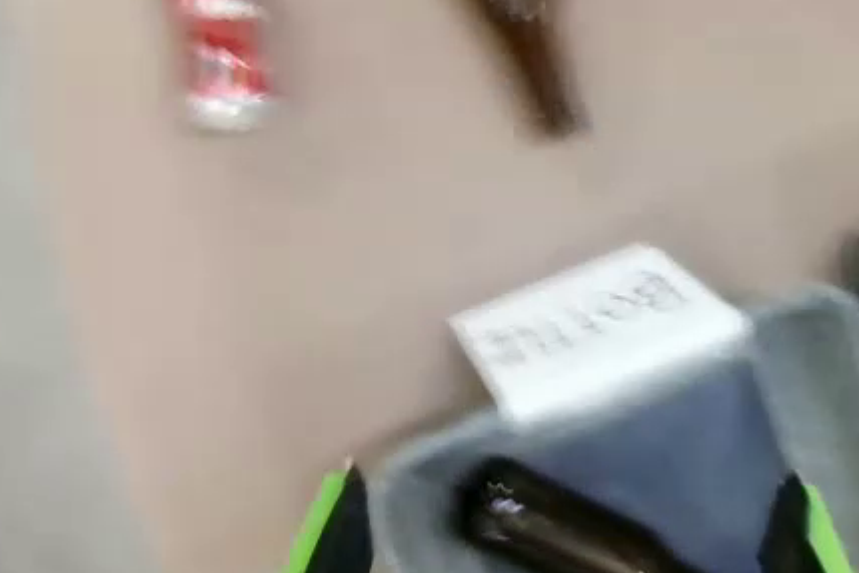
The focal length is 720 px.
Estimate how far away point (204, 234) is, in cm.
37.8
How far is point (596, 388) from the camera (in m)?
0.315
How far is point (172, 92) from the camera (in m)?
0.376
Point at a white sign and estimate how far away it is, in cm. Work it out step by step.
Position in the image: (568, 344)
Edges: (482, 378), (707, 289)
Apparent span = sqrt((707 - 482)**2 + (378 - 289)**2) = 242 px
Real span ~ 11.5 cm
Depth = focal length * real span / apparent span = 720 * 11.5 / 242 = 34.2 cm
